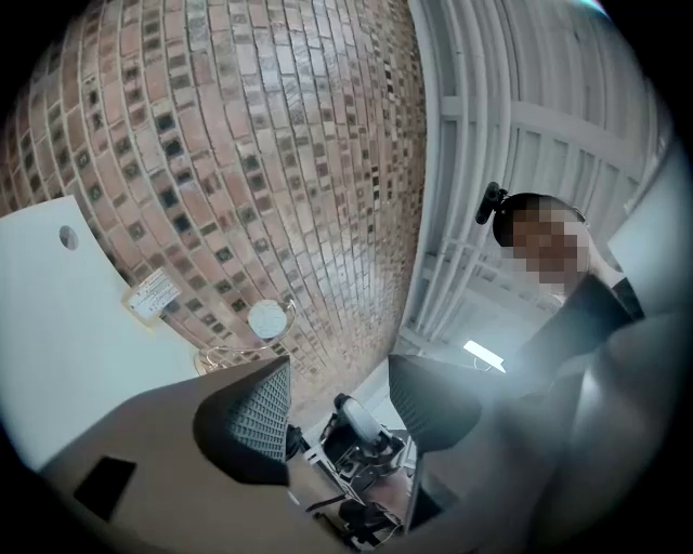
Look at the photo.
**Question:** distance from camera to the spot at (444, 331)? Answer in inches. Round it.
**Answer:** 97 inches

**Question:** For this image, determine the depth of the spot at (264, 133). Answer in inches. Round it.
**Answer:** 14 inches

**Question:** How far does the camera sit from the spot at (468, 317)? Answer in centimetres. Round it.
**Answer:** 202 centimetres

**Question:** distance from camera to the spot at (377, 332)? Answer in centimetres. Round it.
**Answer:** 175 centimetres

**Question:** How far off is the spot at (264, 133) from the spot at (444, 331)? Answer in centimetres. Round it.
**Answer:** 320 centimetres

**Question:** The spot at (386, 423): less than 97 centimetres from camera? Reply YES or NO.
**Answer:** NO

